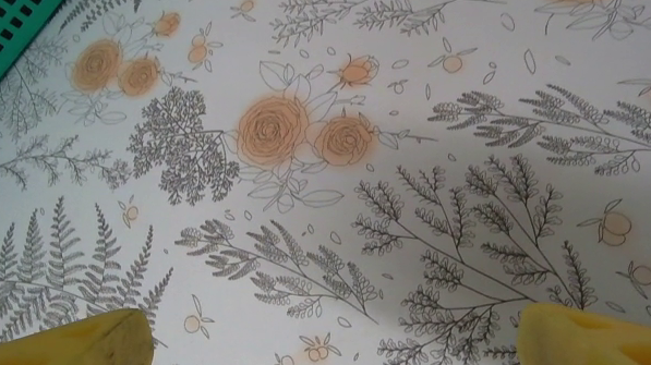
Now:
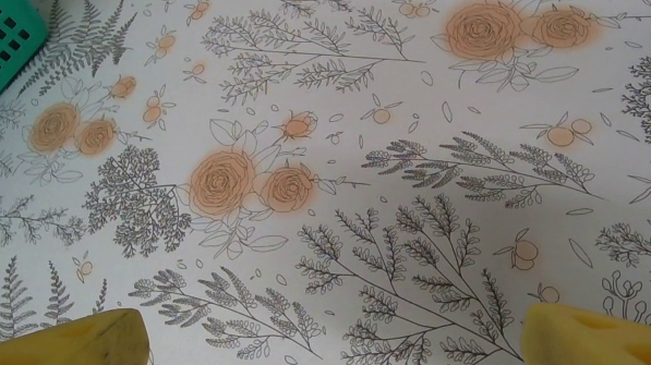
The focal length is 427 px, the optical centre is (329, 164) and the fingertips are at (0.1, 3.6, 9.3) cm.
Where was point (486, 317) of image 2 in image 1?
[565, 294]
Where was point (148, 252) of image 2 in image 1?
[195, 200]
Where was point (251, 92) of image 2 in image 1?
[305, 32]
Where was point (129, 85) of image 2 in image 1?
[173, 22]
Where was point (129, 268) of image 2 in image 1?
[175, 216]
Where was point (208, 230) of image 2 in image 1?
[257, 181]
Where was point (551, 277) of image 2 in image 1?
[645, 255]
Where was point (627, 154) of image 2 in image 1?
out of view
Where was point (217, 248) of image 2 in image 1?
[267, 201]
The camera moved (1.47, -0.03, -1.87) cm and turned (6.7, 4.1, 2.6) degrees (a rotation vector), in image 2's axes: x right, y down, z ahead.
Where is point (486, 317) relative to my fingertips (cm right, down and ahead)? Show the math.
Match in image 1: (565, 294)
Lens distortion: small
Without the rotation = (565, 294) rotated by (-6.7, -4.1, -2.6) degrees = (542, 334)
Shift in x = 542 − 486 = 56 px
Pixels from centre = 542 − 329 = 213 px
Depth = (focal length × move right − pixels from centre × move ahead) ÷ shift = (427 × 1.47 − 213 × (-1.87)) ÷ 56 = (627.69 − (-398.31)) ÷ 56 = 1026 ÷ 56 = 18.3 cm
Right of the camera ≈ 6.9 cm
Down from the camera ≈ 6.7 cm
From the fingertips = (right, down, depth) − fingertips = (6.9, 6.7, 18.3) − (0.1, 3.6, 9.3) = (6.8, 3.1, 9.0) cm
Would closing now pinch that exact spot? no
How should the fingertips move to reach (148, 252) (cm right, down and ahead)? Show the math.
Match in image 1: (195, 200)
Lens distortion: small
Without the rotation = (195, 200) rotated by (-6.7, -4.1, -2.6) degrees = (161, 260)
Shift in x = 161 − 148 = 13 px
Pixels from centre = 161 − 329 = -168 px
Depth = (focal length × move right − pixels from centre × move ahead) ÷ shift = (427 × 1.47 − (-168) × (-1.87)) ÷ 13 = (627.69 − 314.16) ÷ 13 = 313.53 ÷ 13 = 24.1 cm
Right of the camera = (x − centre x) × depth ÷ focal length = (148 − 329) × 24.1 ÷ 427 = -10.2 cm
Down from the camera = (y − centre y) × depth ÷ focal length = (252 − 164) × 24.1 ÷ 427 = 5.0 cm
From the fingertips = (right, down, depth) − fingertips = (-10.2, 5.0, 24.1) − (0.1, 3.6, 9.3) = (-10.3, 1.4, 14.8) cm
Would closing now pinch that exact spot? no
